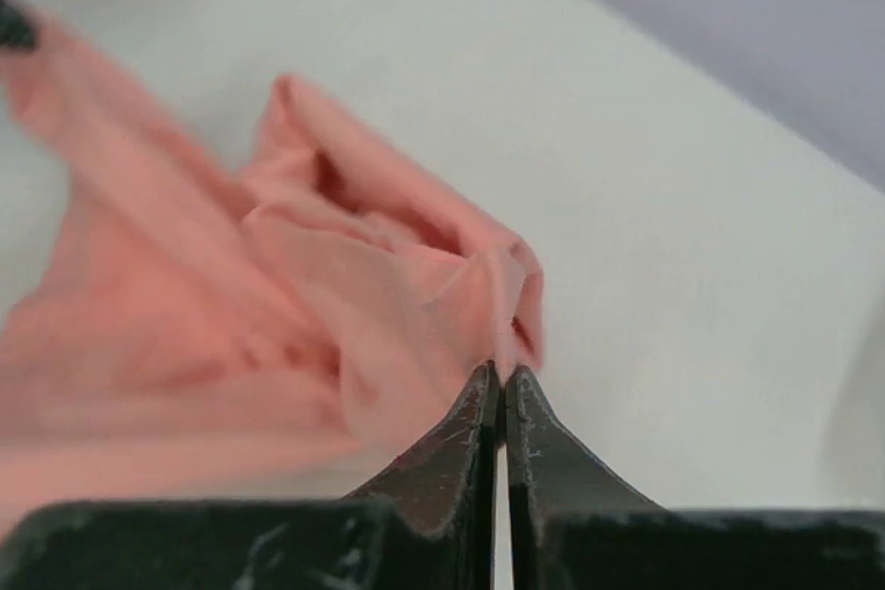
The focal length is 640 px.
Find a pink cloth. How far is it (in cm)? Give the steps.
Position in the image: (267, 311)
Edges: (54, 29), (235, 477)
Size in pixels = √((235 − 54)² + (477 − 29)²) = 483 px
Actual size ≈ 21.0 cm
Distance from the camera = focal length × actual size ÷ size in pixels = 640 × 21.0 ÷ 483 = 27.8 cm
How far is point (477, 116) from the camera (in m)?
0.457
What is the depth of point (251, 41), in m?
0.430
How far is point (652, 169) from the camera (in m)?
0.482
